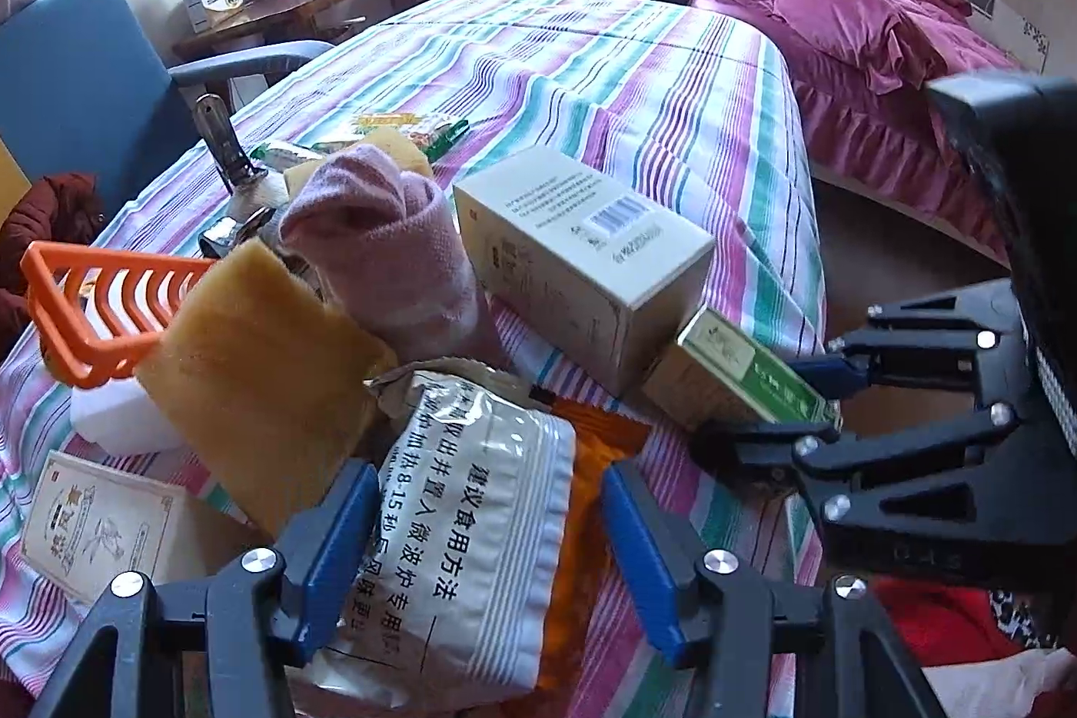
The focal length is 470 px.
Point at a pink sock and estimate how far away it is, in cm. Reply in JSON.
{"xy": [384, 244], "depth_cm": 13.0}
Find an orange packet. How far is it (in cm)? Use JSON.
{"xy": [596, 475], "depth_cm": 12.5}
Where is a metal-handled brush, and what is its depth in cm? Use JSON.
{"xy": [223, 144], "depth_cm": 24.2}
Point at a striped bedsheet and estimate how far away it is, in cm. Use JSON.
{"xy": [653, 98], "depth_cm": 32.2}
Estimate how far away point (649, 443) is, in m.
0.162
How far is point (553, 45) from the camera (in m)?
0.417
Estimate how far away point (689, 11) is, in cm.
49.7
